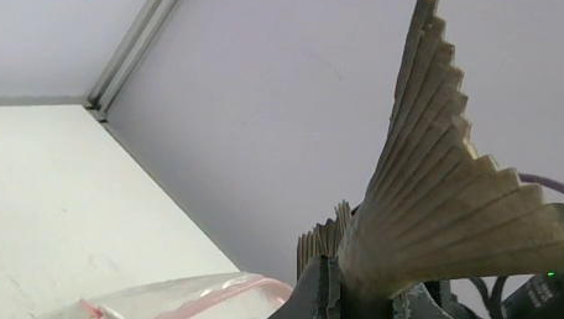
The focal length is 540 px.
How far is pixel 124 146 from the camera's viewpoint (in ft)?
2.833

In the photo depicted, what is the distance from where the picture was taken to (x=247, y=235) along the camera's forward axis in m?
0.788

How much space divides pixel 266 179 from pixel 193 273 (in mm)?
162

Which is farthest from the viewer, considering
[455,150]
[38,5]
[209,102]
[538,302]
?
[209,102]

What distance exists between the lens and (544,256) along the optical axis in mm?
75

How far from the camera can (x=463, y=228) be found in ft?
0.282

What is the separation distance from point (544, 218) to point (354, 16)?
0.634 m

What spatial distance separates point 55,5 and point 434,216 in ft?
2.299

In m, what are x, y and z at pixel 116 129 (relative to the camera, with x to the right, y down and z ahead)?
(-0.246, -0.043, 0.871)

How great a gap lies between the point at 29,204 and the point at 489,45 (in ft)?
1.805

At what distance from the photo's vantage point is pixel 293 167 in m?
0.744

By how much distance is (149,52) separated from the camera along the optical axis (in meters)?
0.826

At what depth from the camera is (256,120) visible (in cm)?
76.1

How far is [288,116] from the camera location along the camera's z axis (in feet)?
2.424

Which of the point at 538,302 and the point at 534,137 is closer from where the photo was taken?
the point at 538,302

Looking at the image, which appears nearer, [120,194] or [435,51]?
[435,51]

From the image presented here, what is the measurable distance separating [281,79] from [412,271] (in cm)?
65.5

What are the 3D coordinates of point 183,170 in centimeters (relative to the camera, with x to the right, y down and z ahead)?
(-14.2, 1.8, 82.4)

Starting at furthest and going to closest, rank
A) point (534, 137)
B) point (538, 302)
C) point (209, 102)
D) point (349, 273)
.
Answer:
1. point (209, 102)
2. point (534, 137)
3. point (538, 302)
4. point (349, 273)

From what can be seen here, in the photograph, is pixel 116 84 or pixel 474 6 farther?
pixel 116 84

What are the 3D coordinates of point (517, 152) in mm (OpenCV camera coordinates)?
(280, -9, 605)

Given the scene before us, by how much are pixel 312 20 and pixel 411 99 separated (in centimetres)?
62.5

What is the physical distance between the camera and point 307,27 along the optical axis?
2.333ft
